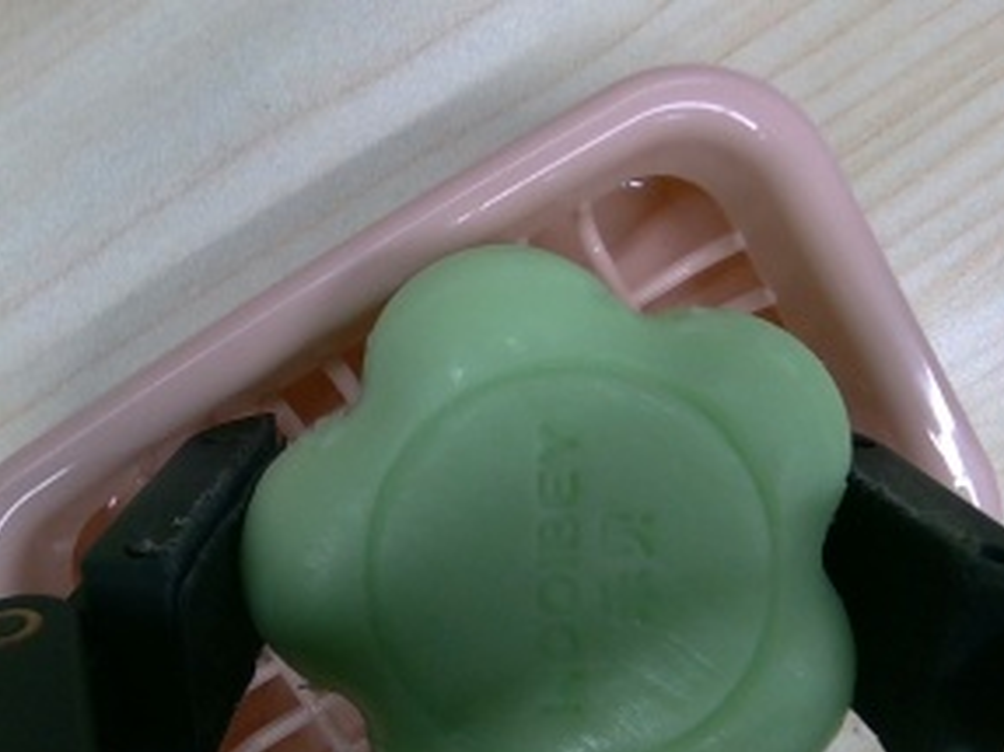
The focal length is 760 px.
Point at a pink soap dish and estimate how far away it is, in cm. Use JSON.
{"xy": [676, 183], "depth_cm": 11.0}
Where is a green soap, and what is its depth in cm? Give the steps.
Location: (533, 540)
Endpoints: (246, 542), (820, 542)
Apparent size = 820 − 246 = 574 px
Real size ≈ 5.6 cm
Depth = focal length × real size ÷ apparent size = 760 × 5.6 ÷ 574 = 7.4 cm
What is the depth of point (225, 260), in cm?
11.7
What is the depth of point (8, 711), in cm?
5.6
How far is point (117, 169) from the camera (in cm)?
11.5
